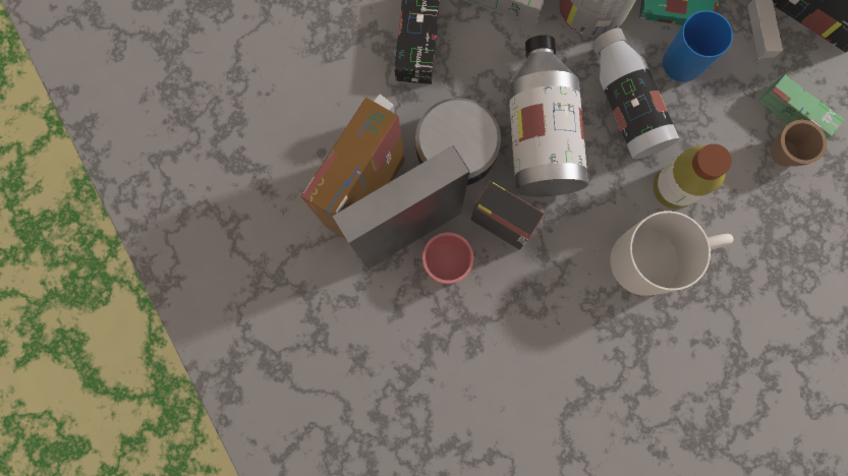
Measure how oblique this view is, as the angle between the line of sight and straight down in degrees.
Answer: Around 10°
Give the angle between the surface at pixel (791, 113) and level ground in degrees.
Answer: Around 89°
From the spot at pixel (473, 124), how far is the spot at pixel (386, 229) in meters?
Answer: Around 0.176 m
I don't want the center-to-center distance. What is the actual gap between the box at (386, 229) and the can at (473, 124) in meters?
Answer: Around 0.007 m
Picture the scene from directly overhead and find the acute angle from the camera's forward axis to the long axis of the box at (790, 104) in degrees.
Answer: Around 46°
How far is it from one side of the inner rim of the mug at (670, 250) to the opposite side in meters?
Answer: Around 0.069 m
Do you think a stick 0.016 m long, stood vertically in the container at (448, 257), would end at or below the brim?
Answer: Yes
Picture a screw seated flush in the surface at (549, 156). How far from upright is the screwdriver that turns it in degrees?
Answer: Around 11°
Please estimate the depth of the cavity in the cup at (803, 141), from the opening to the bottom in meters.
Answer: Around 0.034 m
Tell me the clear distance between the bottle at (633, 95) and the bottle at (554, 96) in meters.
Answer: Around 0.028 m
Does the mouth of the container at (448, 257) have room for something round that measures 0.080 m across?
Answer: No
